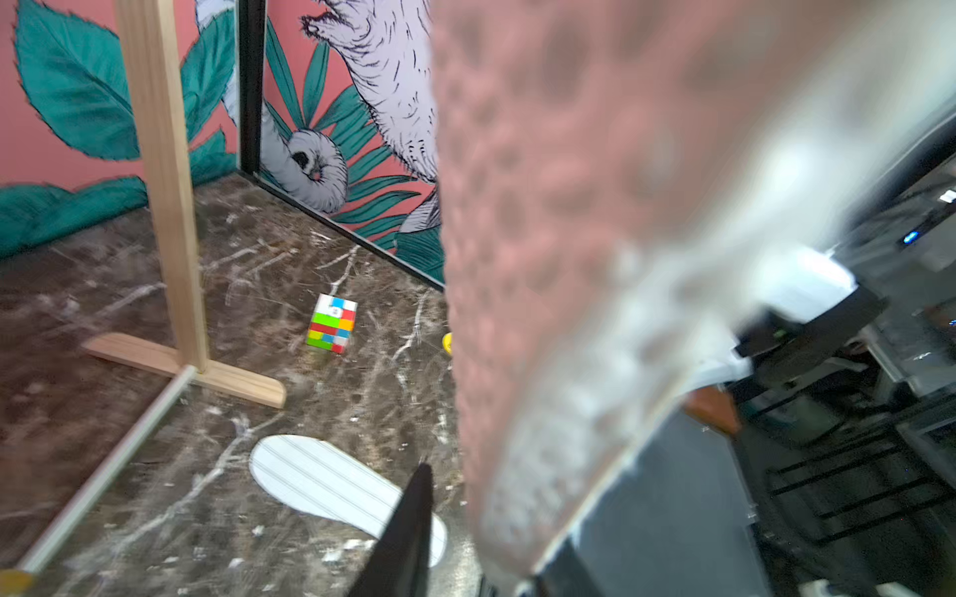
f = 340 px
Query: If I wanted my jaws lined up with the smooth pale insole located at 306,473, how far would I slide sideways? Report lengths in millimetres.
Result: left: 198
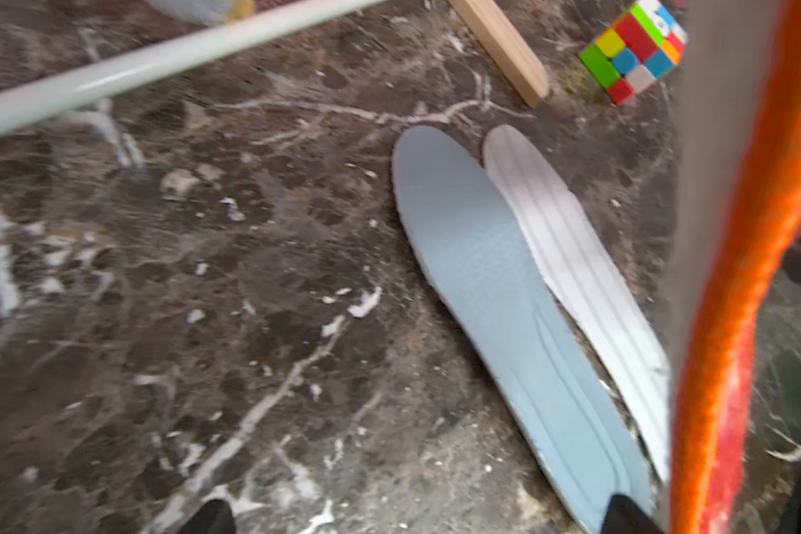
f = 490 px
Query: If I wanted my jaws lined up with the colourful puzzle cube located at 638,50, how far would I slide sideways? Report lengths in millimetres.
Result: right: 187
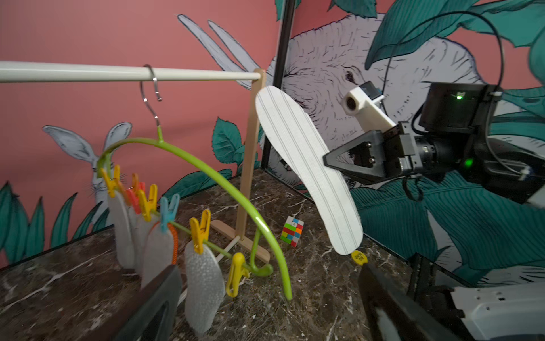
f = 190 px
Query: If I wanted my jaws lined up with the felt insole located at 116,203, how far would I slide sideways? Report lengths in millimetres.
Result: left: 283
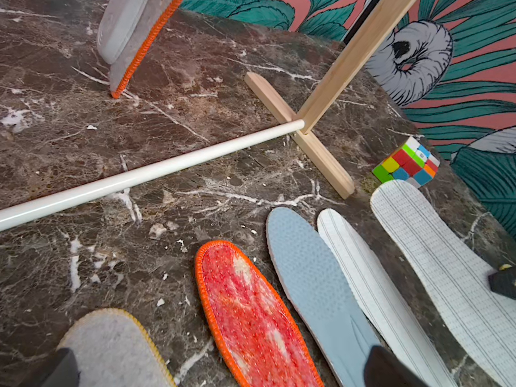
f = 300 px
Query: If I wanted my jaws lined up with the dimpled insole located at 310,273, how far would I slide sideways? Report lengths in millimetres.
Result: right: 93
